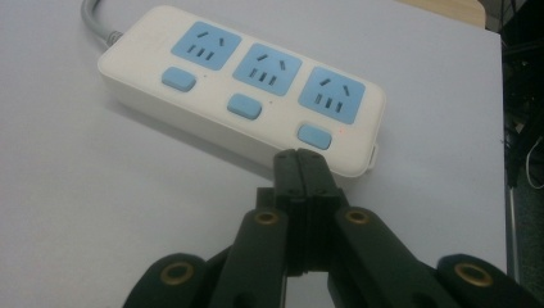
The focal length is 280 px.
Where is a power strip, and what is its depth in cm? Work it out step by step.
Pixel: (231, 87)
Opposite edges: (115, 44), (374, 145)
Size in the image = √((374 − 115)² + (145 − 44)²) = 278 px
Physical size ≈ 16.3 cm
Depth = focal length × physical size ÷ size in the image = 280 × 16.3 ÷ 278 = 16.4 cm
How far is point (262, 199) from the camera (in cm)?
8.7
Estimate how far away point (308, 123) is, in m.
0.153
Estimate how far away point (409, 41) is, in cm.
23.8
